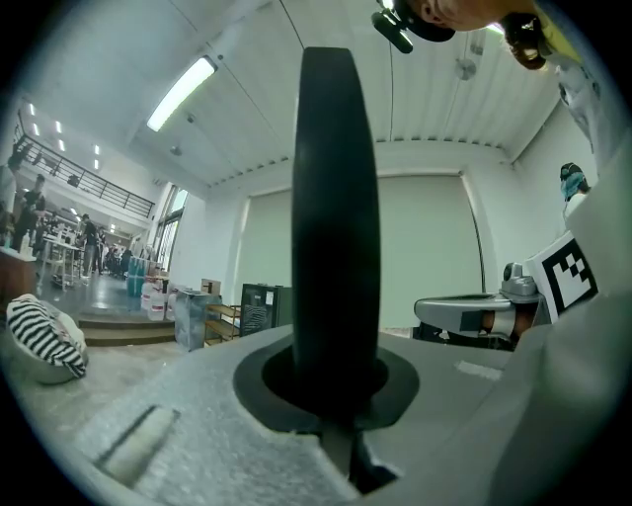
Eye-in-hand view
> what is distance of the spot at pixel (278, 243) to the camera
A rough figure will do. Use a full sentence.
The depth at the spot at pixel (278, 243) is 7 ft.
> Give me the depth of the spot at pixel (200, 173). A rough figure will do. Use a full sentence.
Judging by eye, the spot at pixel (200, 173) is 7 ft from the camera.
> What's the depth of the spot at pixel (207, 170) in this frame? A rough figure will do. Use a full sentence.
The camera sees the spot at pixel (207, 170) at a depth of 7 ft.
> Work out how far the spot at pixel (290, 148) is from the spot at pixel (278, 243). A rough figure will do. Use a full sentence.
As the crow flies, the spot at pixel (290, 148) to the spot at pixel (278, 243) is 4 ft.
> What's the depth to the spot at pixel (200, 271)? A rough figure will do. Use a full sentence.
The distance from the camera to the spot at pixel (200, 271) comes out to 7 ft.
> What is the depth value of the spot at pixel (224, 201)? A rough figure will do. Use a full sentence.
The spot at pixel (224, 201) sits 8 ft from the camera.
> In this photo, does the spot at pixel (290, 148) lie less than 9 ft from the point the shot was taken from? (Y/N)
Y.
